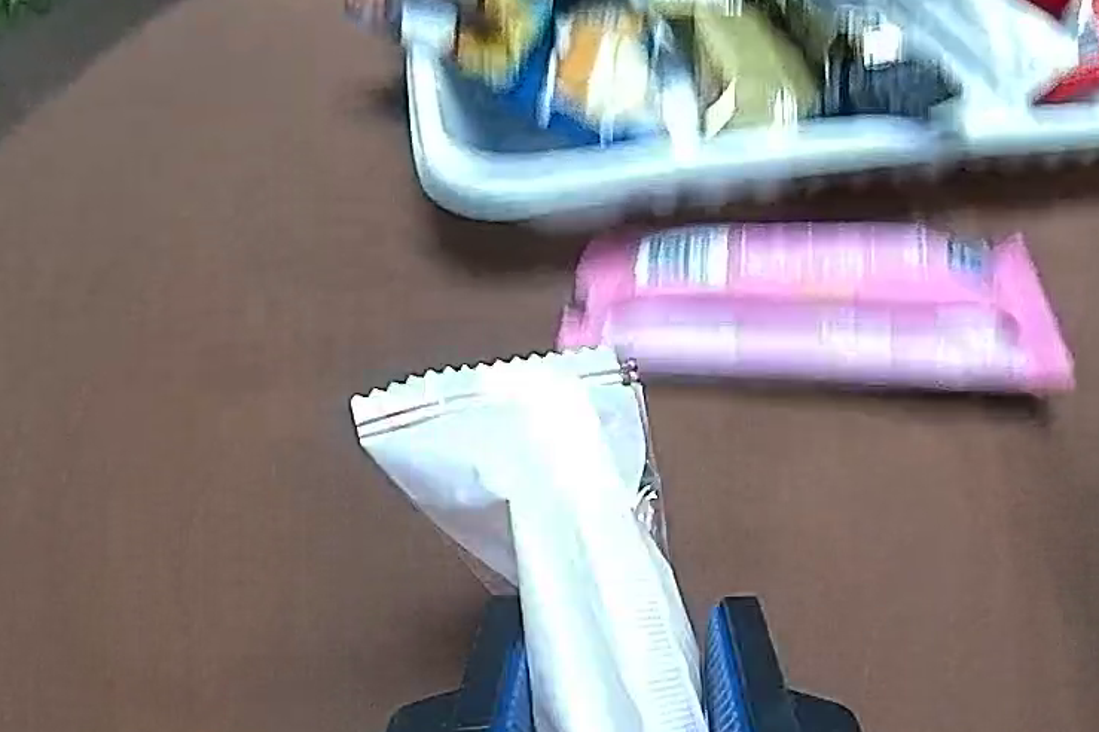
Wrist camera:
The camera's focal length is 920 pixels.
Trimming the image upward from its lower edge, which of the white snack packet at (588, 615) or the pink packet at (821, 313) is the first to be trimmed off?
a) the pink packet
b) the white snack packet
b) the white snack packet
Hit the pink packet at (821, 313) sideways toward the nearest side edge of the frame. Which way is that, left or right?
a) right
b) left
a) right
From the camera's view, which way should the pink packet at (821, 313) be slid if it is meant to get closer to the white snack packet at (588, 615) sideways: right or left?
a) left
b) right
a) left
